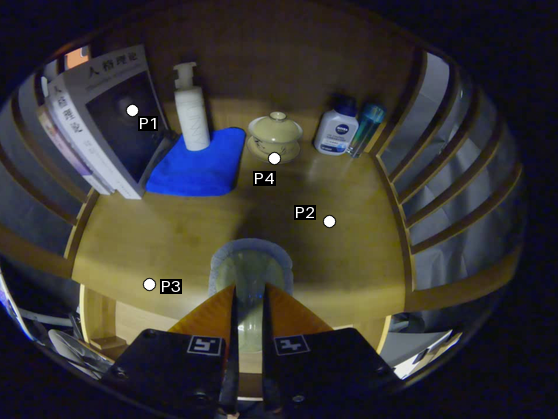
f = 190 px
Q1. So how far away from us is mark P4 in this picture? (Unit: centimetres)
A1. 28.3 cm.

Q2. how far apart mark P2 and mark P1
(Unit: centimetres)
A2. 33.6 cm or so.

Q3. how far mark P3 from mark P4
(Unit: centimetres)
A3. I get 27.4 cm.

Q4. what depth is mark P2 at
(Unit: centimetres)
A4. Looks like 25.3 cm.

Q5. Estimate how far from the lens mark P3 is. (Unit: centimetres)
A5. Approximately 17.1 cm.

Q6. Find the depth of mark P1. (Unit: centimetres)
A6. Depth: 16.3 cm.

